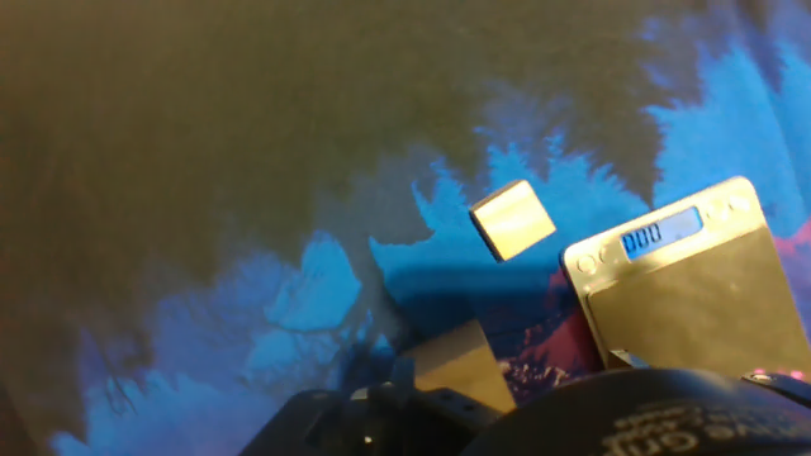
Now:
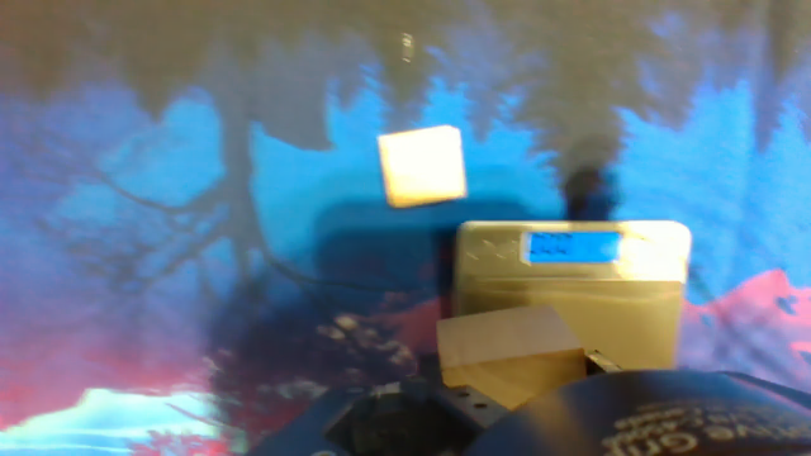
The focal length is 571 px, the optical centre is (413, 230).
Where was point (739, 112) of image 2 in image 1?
[745, 69]
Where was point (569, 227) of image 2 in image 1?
[651, 218]
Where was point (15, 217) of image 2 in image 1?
[220, 382]
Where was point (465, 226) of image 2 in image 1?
[567, 251]
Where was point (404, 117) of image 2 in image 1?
[479, 187]
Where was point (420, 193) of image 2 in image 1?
[519, 241]
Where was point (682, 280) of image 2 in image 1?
[764, 222]
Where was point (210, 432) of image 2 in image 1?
out of view
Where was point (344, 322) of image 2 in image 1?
[499, 367]
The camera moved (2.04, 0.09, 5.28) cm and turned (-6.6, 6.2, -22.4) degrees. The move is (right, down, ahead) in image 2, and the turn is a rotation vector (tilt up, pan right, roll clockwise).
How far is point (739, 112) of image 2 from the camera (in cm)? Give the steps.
Match in image 1: (745, 69)
Lens distortion: small
With the camera's turn undone = (745, 69) rotated by (6.6, -6.2, 22.4) degrees = (722, 134)
Disparity in y = 134 - 112 = 22 px
Pixels from centre = 134 - 230 = -96 px
Depth = (focal length · move down - pixels from centre · move ahead) / disparity = (571 · 0.09 - (-96) · 5.28) / 22 = (51.39 - (-506.88)) / 22 = 558.27 / 22 = 25.4 cm
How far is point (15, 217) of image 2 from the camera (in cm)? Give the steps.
Match in image 1: (220, 382)
Lens distortion: small
With the camera's turn undone = (220, 382) rotated by (6.6, -6.2, 22.4) degrees = (121, 222)
Disparity in x = 121 - 15 = 106 px
Pixels from centre = 121 - 413 = -292 px
Depth = (focal length · move right - pixels from centre · move ahead) / disparity = (571 · 2.04 - (-292) · 5.28) / 106 = (1164.84 - (-1541.76)) / 106 = 2706.6 / 106 = 25.5 cm
